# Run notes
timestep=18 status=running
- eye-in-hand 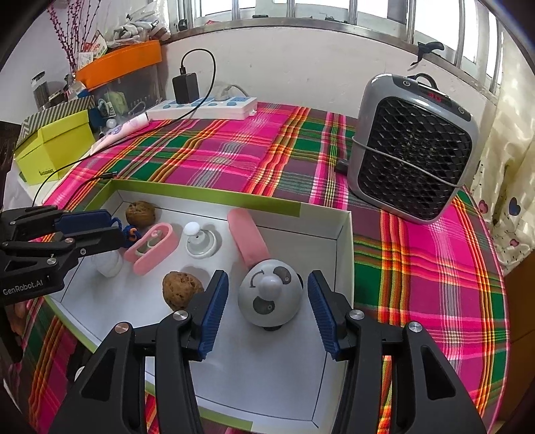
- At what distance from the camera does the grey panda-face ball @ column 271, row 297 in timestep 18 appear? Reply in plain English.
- Estimated at 11.6 cm.
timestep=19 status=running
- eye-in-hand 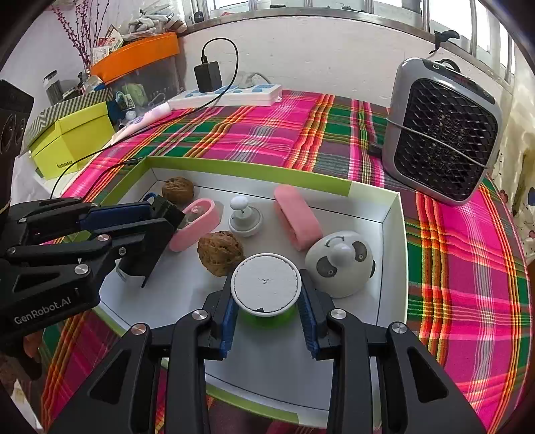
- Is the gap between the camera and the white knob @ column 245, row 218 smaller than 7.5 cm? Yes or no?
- no
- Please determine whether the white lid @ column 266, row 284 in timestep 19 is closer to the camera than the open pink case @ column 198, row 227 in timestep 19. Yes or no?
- yes
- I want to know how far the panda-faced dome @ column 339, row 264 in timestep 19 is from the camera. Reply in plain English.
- 11.0 cm.
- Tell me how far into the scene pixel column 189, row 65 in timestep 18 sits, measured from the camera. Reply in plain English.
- It's about 42.2 cm away.
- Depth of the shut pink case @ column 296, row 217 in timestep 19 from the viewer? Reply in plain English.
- Approximately 13.3 cm.
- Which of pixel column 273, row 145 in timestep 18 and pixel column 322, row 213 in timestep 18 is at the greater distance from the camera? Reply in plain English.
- Pixel column 273, row 145 in timestep 18 is the farther one.
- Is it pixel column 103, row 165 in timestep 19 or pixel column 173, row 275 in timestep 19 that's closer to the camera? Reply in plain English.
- Pixel column 173, row 275 in timestep 19, I think.
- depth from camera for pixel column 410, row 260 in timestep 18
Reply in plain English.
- Close to 15.0 cm.
